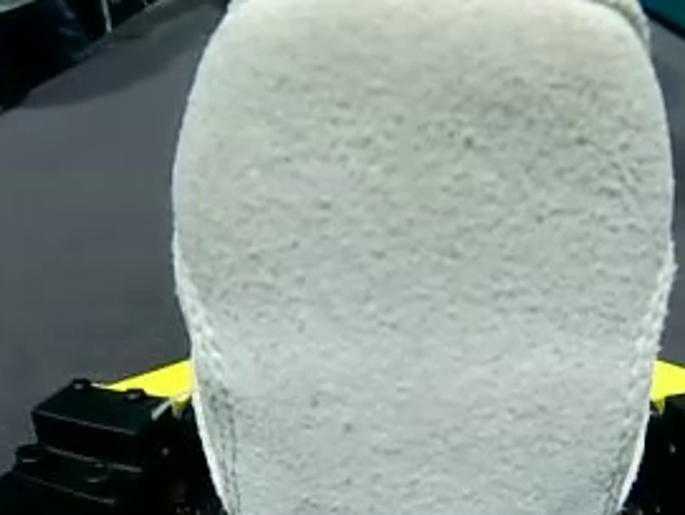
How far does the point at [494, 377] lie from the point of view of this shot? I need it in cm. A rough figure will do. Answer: 5 cm.
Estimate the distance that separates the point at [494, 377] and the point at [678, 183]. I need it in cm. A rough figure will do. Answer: 22 cm.
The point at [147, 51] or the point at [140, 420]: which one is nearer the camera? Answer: The point at [140, 420].
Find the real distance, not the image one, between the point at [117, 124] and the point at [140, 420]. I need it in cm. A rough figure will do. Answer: 30 cm.
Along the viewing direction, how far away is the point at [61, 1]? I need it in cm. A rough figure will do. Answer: 117 cm.
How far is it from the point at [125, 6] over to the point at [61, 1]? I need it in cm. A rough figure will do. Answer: 71 cm.
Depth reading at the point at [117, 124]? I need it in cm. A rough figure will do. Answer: 33 cm.
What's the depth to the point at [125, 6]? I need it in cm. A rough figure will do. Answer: 181 cm.
